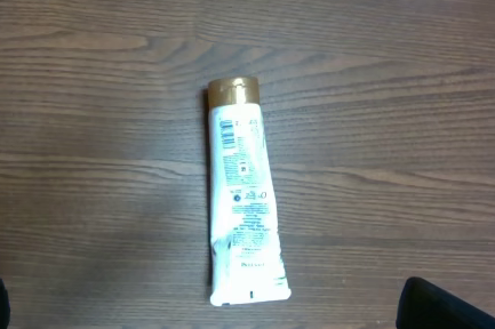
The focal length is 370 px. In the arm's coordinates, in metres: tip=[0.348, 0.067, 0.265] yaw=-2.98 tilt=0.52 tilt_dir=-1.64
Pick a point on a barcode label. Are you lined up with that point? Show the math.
Barcode label: pixel (226, 125)
Going straight down, the gripper lands at: (159, 214)
Error right in the picture ≈ 0.058 m
Error up in the picture ≈ 0.082 m
Picture right, in the arm's axes = (cos(yaw), sin(yaw)) = (cos(-2.98), sin(-2.98)) = (-0.987, -0.161)
Picture up, in the arm's axes = (-sin(yaw), cos(yaw)) = (0.161, -0.987)
Move = error right × picture right + error up × picture up = 0.058 × (-0.987, -0.161) + 0.082 × (0.161, -0.987) = (-0.044, -0.090) m
Goal = tip + move = (0.348, 0.067) + (-0.044, -0.090) = (0.304, -0.023) m
Length of the move = √((-0.044)² + (-0.090)²) = 0.100 m
Lined up (within 0.02 m)? 0.100 ≥ 0.02, so no
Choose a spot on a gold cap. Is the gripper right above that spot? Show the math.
Gold cap: pixel (234, 90)
Going straight down, the gripper lands at: (159, 214)
Error right in the picture ≈ 0.065 m
Error up in the picture ≈ 0.113 m
Picture right, in the arm's axes = (cos(yaw), sin(yaw)) = (cos(-2.98), sin(-2.98)) = (-0.987, -0.161)
Picture up, in the arm's axes = (-sin(yaw), cos(yaw)) = (0.161, -0.987)
Move = error right × picture right + error up × picture up = 0.065 × (-0.987, -0.161) + 0.113 × (0.161, -0.987) = (-0.046, -0.122) m
Goal = tip + move = (0.348, 0.067) + (-0.046, -0.122) = (0.302, -0.055) m
Length of the move = √((-0.046)² + (-0.122)²) = 0.130 m
Lined up (within 0.02 m)? 0.130 ≥ 0.02, so no
